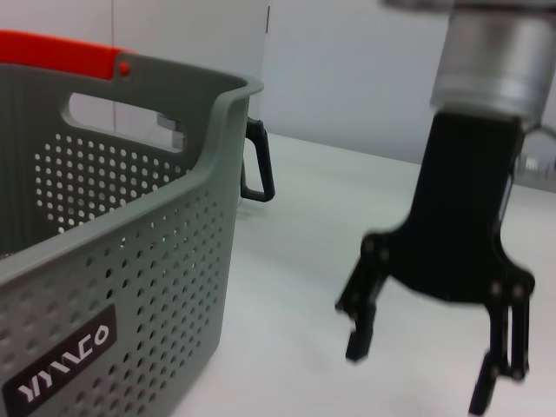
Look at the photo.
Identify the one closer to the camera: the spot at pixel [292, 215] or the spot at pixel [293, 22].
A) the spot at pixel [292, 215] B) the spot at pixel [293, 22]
A) the spot at pixel [292, 215]

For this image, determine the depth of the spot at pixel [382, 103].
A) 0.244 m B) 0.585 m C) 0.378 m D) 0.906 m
D) 0.906 m

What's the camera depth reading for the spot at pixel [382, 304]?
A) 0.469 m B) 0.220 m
A) 0.469 m

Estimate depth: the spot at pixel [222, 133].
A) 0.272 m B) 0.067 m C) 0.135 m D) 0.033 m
A) 0.272 m

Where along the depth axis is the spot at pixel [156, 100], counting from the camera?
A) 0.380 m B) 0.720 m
A) 0.380 m

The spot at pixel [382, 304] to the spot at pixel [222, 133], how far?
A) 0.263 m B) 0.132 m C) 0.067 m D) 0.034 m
A) 0.263 m

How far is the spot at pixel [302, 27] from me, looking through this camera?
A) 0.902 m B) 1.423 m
A) 0.902 m

